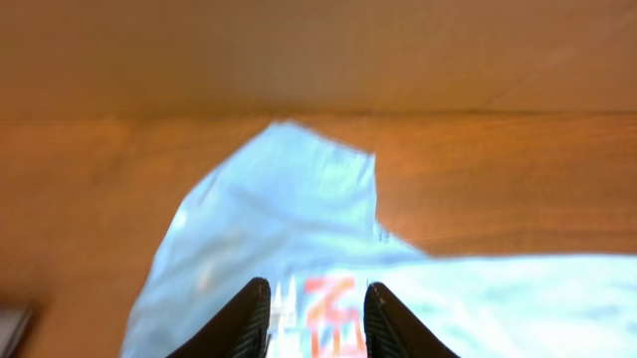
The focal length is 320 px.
Tell me the distance between the camera and point (295, 306).
Answer: Point (295, 306) appears at a camera distance of 13.1 inches.
Tell me the distance from the viewpoint to point (435, 78).
Answer: From the lens, point (435, 78) is about 13.1 inches away.
Would you say point (618, 104) is behind point (284, 267), depth-wise, from the camera's view? Return a boolean.
Answer: true
Given point (408, 32) and point (363, 95), return the one closer to the camera.
Answer: Comparing point (408, 32) with point (363, 95), the nearer to the camera is point (408, 32).
i need the depth for point (505, 41)
Answer: Along the camera's viewing axis, point (505, 41) is 10.9 inches out.
